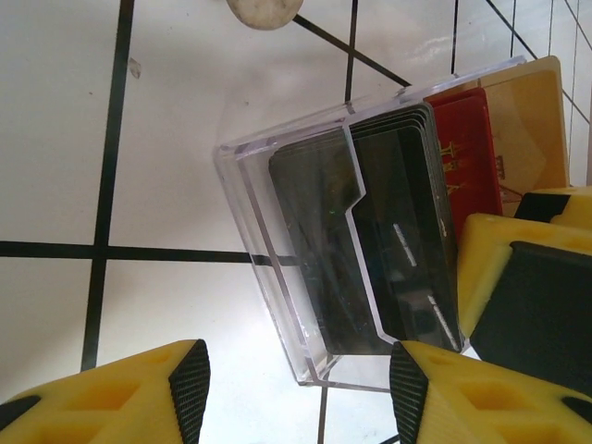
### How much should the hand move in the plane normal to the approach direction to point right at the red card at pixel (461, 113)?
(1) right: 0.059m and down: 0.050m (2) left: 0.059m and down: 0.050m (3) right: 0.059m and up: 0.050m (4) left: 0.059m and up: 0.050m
3

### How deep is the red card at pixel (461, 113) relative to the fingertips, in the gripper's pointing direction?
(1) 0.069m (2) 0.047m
1

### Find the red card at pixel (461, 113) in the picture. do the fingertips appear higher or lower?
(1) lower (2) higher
1

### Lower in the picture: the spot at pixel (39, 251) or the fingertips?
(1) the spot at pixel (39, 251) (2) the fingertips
2

